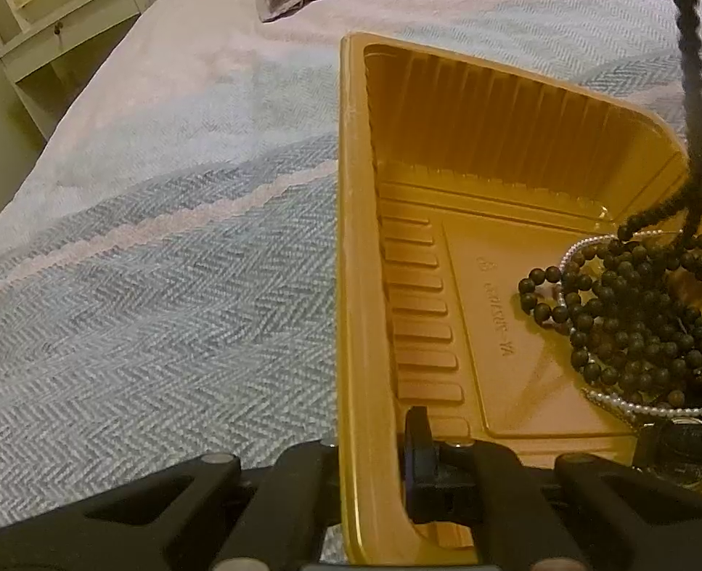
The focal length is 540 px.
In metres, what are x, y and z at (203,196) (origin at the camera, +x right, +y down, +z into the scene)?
(-0.126, -0.075, 0.443)

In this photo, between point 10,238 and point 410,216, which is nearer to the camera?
point 410,216

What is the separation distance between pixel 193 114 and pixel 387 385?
51.5 centimetres

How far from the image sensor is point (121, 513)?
0.245ft

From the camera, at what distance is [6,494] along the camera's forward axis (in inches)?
10.73

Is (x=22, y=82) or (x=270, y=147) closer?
(x=270, y=147)

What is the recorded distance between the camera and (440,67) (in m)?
0.260

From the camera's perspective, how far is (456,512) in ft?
0.338

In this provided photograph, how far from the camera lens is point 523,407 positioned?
0.199m

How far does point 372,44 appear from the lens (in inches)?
9.76

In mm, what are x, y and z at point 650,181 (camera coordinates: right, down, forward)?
(175, -62, 278)

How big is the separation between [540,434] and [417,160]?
0.164 metres

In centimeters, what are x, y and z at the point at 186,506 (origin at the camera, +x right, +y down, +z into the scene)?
(-2.6, 3.4, 7.7)

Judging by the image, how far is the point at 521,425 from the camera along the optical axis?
192 mm

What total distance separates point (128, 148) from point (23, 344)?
25.8cm

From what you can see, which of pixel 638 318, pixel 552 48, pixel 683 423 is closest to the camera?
pixel 683 423

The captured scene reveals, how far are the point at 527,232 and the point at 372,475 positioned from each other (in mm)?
200

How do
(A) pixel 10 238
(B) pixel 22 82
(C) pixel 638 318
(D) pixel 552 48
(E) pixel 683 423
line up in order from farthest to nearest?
1. (B) pixel 22 82
2. (A) pixel 10 238
3. (D) pixel 552 48
4. (C) pixel 638 318
5. (E) pixel 683 423

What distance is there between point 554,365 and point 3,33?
7.321ft

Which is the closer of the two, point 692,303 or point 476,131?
point 692,303

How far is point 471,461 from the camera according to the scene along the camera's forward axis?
102 mm

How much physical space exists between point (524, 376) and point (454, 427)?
43 millimetres

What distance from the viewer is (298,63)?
558 mm
